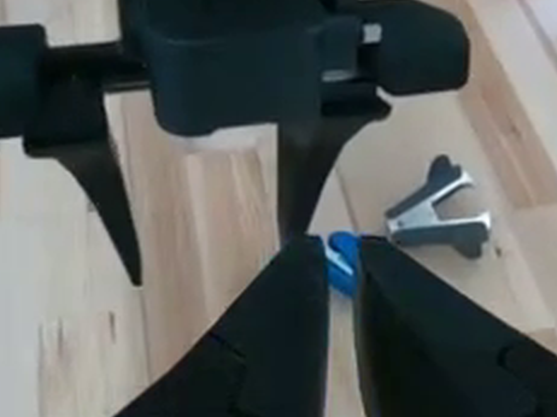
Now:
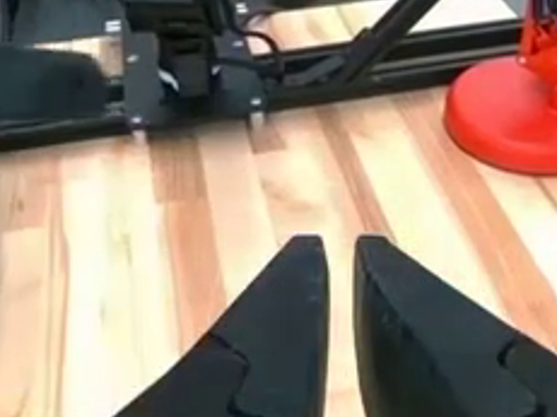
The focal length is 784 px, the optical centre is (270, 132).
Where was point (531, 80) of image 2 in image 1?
out of view
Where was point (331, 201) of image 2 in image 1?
out of view
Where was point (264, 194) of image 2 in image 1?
out of view
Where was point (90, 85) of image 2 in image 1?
moved
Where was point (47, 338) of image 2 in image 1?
out of view
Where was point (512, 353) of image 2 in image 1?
on the gripper
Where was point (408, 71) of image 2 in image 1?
out of view
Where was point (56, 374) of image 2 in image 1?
out of view
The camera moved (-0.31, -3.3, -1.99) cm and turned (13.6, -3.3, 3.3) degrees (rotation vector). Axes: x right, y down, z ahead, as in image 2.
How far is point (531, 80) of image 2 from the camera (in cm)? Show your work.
Match in image 1: out of view, so can't triangulate
Estimated depth ≈ 69.9 cm
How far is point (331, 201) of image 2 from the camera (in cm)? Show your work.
Match in image 1: out of view, so can't triangulate
Estimated depth ≈ 62.5 cm
